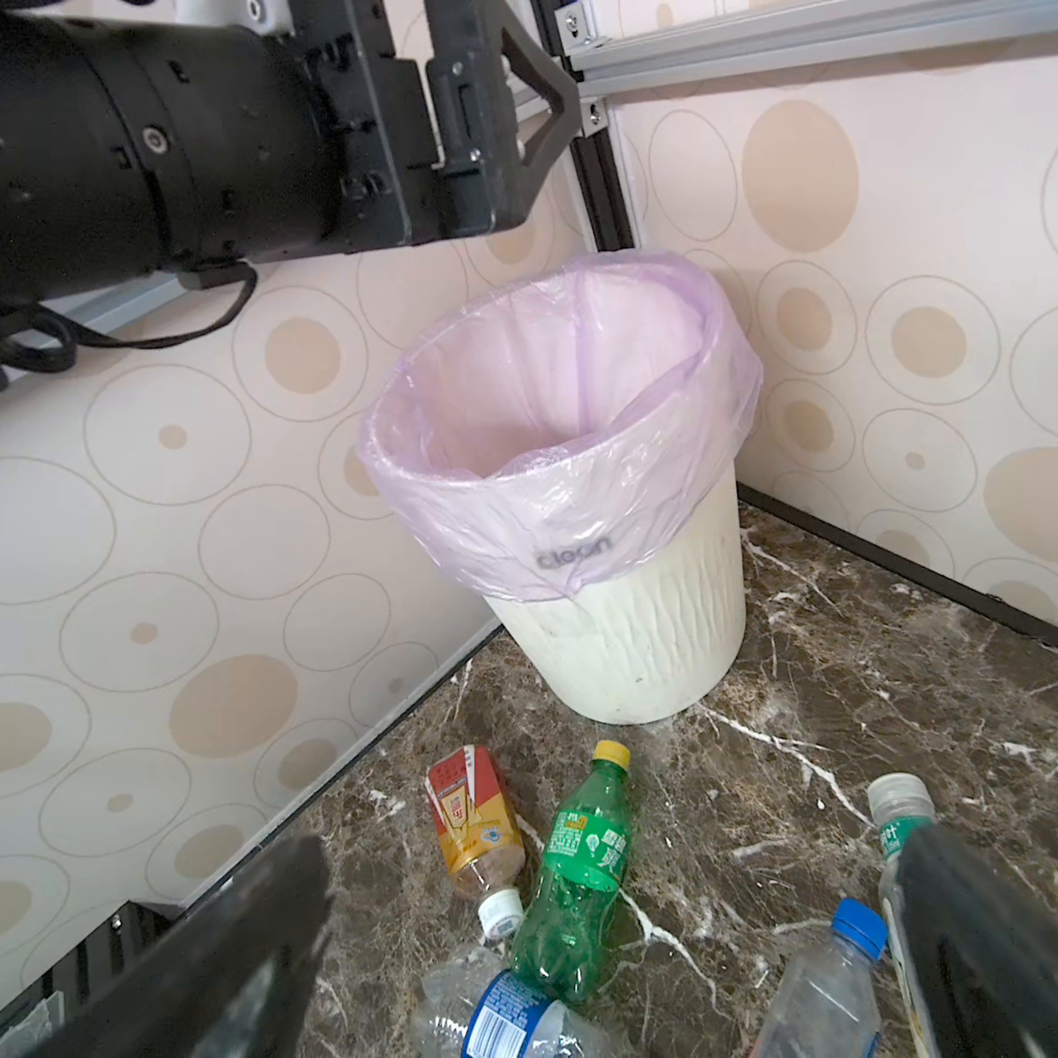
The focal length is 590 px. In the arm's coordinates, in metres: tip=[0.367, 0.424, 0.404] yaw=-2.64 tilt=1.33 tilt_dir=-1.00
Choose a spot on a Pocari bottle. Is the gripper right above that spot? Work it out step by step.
Pocari bottle: at (823, 1016)
Where the gripper would land: below the image
Offset right in the image: about 0.033 m
Offset up in the image: about 0.041 m
Image right, in the arm's axes = (cos(yaw), sin(yaw)) = (cos(-2.64), sin(-2.64)) = (-0.877, -0.481)
Image up, in the arm's axes = (-sin(yaw), cos(yaw)) = (0.481, -0.877)
Move = offset right * image right + offset up * image up = 0.033 * (-0.877, -0.481) + 0.041 * (0.481, -0.877) = (-0.009, -0.052) m
New position = tip + move = (0.367, 0.424) + (-0.009, -0.052) = (0.358, 0.372) m
Length of the move = sqrt((-0.009)^2 + (-0.052)^2) = 0.053 m
Lined up (within 0.02 m)? 0.053 >= 0.02, so no
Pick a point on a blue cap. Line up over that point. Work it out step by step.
Blue cap: at (858, 923)
Where the gripper would land: below the image
Offset right in the image: about 0.066 m
Offset up in the image: about 0.085 m
Image right, in the arm's axes = (cos(yaw), sin(yaw)) = (cos(-2.64), sin(-2.64)) = (-0.877, -0.481)
Image up, in the arm's axes = (-sin(yaw), cos(yaw)) = (0.481, -0.877)
Move = offset right * image right + offset up * image up = 0.066 * (-0.877, -0.481) + 0.085 * (0.481, -0.877) = (-0.017, -0.106) m
New position = tip + move = (0.367, 0.424) + (-0.017, -0.106) = (0.350, 0.318) m
Length of the move = sqrt((-0.017)^2 + (-0.106)^2) = 0.107 m
Lined up already (within 0.02 m)? 0.107 >= 0.02, so no
